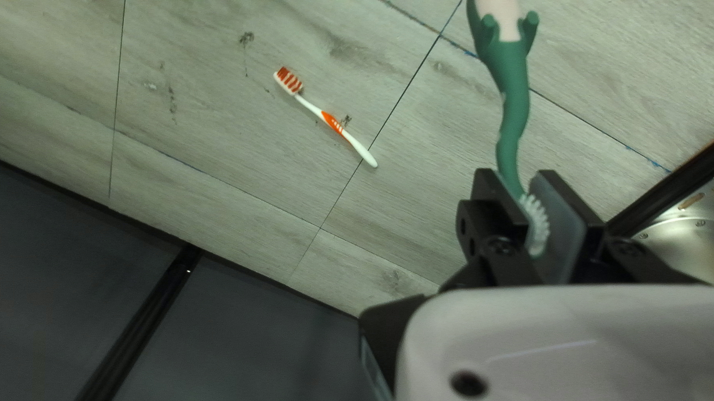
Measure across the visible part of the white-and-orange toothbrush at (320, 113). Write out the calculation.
Real span ≈ 15.6 cm
Edge pixels: (278, 71), (374, 167)
Span in pixels = √((374 − 278)² + (167 − 71)²) = 136 px
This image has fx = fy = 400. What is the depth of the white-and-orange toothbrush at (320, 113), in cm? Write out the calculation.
Distance from the camera = focal length × real span / span in pixels = 400 × 15.6 / 136 = 45.9 cm
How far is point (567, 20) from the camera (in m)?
0.36
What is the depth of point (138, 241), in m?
0.73
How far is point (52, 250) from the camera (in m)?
0.64
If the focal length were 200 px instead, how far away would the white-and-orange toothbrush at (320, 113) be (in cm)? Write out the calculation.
Distance from the camera = focal length × real span / span in pixels = 200 × 15.6 / 136 = 22.9 cm
